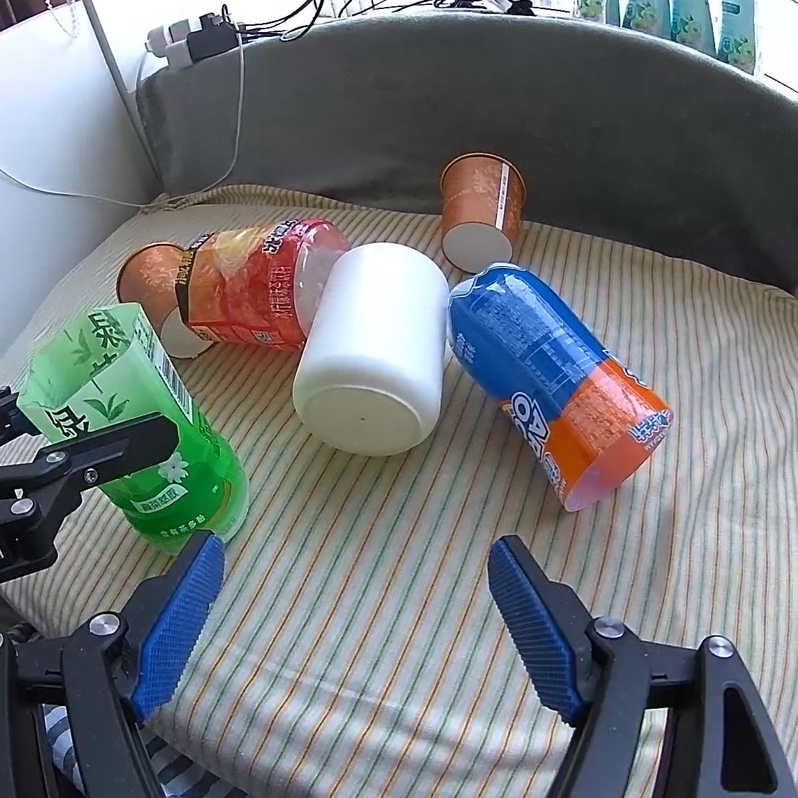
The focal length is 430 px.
How wide does the white plastic cup located at (366, 394) measure? Reply in plain English.
Answer: The span of the white plastic cup located at (366, 394) from edge to edge is 6.4cm.
What's the camera depth reading for the white plastic cup located at (366, 394)? Reply in plain English.
Answer: From the lens, the white plastic cup located at (366, 394) is about 17.8cm away.
Depth of the striped yellow cushion located at (355, 683) from the viewer? Reply in plain English.
Answer: The distance between the lens and the striped yellow cushion located at (355, 683) is 15.9cm.
